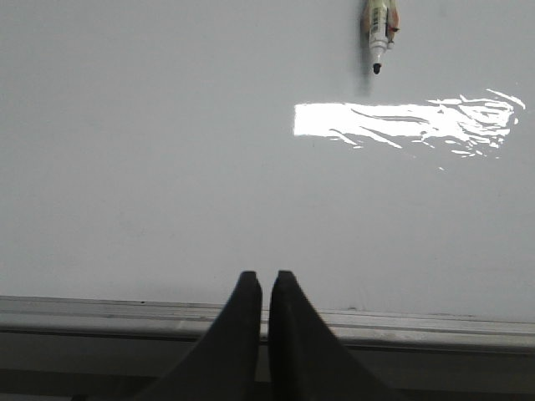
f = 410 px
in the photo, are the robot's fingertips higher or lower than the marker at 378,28 Lower
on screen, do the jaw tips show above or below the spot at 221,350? Above
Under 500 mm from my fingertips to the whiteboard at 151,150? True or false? True
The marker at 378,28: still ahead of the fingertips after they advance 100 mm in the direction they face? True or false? True
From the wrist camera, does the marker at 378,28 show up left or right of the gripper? Right
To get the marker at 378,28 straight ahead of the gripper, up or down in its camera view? Up
